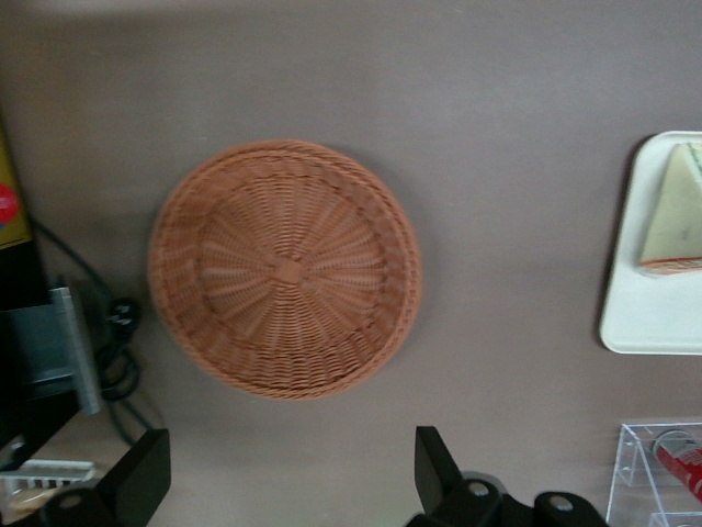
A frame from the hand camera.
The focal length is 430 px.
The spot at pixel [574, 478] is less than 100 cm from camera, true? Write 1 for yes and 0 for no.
1
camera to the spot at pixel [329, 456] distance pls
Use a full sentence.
In this image, the depth of the spot at pixel [329, 456] is roughly 58.8 cm.
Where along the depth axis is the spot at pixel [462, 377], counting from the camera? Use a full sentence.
The distance between the lens and the spot at pixel [462, 377] is 55.2 cm.
